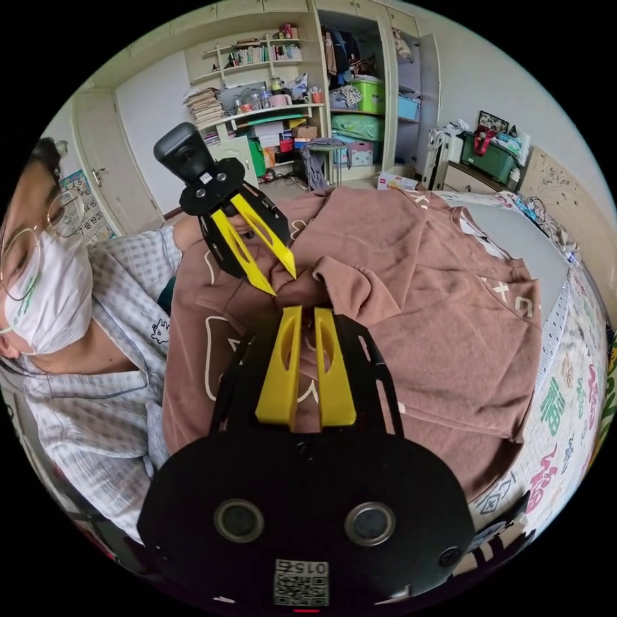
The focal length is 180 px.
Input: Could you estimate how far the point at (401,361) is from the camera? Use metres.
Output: Estimated at 0.173 m.
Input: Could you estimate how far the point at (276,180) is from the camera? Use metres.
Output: Estimated at 1.998 m.
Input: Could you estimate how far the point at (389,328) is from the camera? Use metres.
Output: Estimated at 0.195 m.
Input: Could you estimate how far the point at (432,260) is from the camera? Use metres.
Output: Estimated at 0.256 m.
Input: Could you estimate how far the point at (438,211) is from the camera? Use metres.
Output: Estimated at 0.363 m.
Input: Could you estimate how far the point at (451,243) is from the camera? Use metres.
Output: Estimated at 0.285 m.
